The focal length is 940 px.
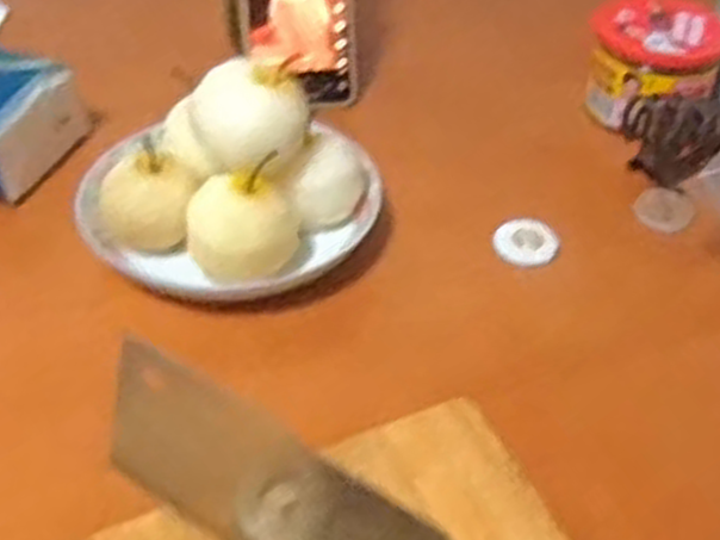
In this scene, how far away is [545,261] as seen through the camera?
0.584 meters

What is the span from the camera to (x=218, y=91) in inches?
21.11

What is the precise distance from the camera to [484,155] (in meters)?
0.677

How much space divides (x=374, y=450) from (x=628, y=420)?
14.8cm

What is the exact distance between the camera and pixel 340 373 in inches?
21.49

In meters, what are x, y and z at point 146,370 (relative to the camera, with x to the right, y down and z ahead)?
(-0.070, 0.034, 0.338)

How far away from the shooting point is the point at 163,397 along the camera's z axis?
1.118 feet

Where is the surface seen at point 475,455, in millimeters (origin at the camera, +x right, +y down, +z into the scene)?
(57, 89, 452)

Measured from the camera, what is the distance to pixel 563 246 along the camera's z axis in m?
0.599

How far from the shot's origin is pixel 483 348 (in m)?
0.543

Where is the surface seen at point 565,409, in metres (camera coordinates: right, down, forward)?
(0.115, 0.078, 0.512)

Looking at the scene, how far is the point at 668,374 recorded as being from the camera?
0.519m

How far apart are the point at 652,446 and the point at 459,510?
127mm

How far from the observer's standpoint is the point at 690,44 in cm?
65.3

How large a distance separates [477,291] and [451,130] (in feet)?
0.600

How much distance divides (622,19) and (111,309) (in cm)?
40.9

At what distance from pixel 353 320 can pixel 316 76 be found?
21.4cm
